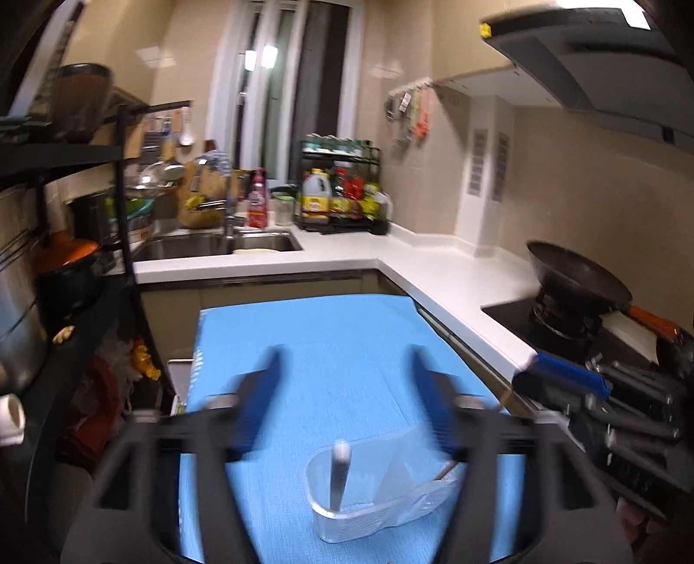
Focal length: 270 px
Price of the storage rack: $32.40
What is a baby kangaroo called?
A joey
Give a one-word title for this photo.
Kitchen
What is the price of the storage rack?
$32.40
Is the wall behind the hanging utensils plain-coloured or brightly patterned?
The wall is a plain beige with no bright pattern.
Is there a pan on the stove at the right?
Yes, a dark pan is sitting on the stove.
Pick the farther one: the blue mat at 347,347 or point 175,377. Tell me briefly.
My answer is point 175,377.
